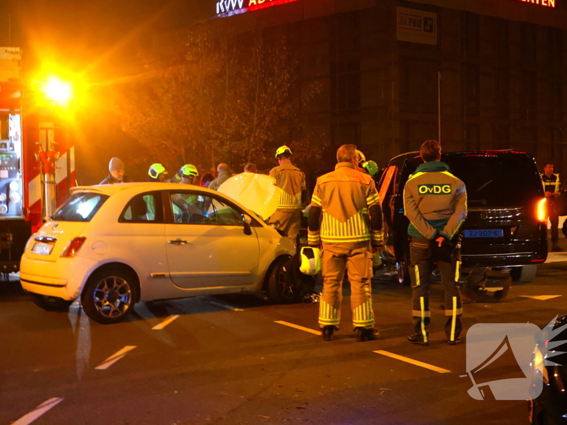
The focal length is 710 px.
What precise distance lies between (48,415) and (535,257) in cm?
682

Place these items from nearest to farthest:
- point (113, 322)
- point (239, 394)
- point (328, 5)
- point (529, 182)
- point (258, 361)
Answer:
point (239, 394), point (258, 361), point (113, 322), point (529, 182), point (328, 5)

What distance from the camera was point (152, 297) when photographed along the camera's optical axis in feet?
26.5

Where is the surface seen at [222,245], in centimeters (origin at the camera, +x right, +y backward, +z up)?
(-74, -855, -40)

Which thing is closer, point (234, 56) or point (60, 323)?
point (60, 323)

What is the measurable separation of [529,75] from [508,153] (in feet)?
136

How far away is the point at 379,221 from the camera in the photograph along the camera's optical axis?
6785mm

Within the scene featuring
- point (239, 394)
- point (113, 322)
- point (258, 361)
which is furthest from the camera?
point (113, 322)

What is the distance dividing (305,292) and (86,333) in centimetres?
307

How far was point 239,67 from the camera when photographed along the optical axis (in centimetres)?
2986

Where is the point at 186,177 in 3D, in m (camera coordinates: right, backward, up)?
(-1.50, -10.98, 0.55)

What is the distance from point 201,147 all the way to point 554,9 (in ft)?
103

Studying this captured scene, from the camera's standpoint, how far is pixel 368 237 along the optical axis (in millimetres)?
6801

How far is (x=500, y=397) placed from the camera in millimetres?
5130

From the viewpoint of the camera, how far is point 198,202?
8713 millimetres

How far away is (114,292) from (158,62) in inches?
927

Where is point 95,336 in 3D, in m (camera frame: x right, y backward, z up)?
(-1.93, -7.28, -1.27)

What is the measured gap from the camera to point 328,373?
577 centimetres

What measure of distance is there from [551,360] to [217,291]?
5450 millimetres

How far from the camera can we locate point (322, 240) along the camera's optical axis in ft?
22.9

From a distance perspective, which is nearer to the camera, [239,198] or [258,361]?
[258,361]

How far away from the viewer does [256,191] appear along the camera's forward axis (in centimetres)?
1025

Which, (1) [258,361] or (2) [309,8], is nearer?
(1) [258,361]
